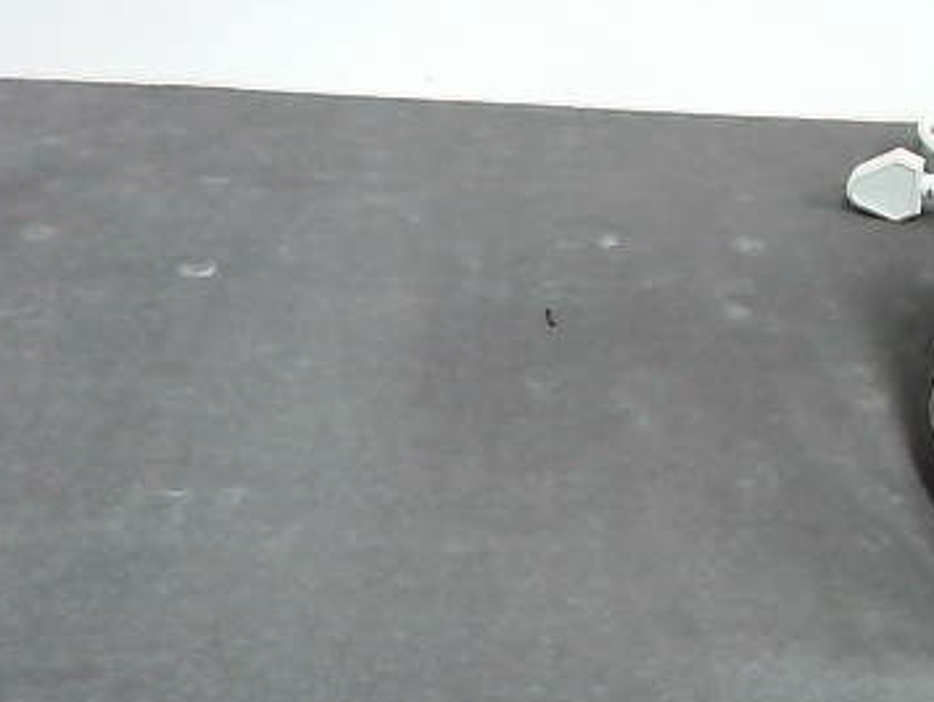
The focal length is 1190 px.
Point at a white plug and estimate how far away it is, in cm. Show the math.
Location: (893, 188)
Edge pixels: (901, 148), (922, 210)
Size in the image = √((922 − 901)² + (210 − 148)²) = 65 px
Actual size ≈ 3.2 cm
Distance from the camera = focal length × actual size ÷ size in the image = 1190 × 3.2 ÷ 65 = 58.6 cm
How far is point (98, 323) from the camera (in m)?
0.445
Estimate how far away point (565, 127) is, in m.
0.680
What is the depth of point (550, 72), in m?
0.705
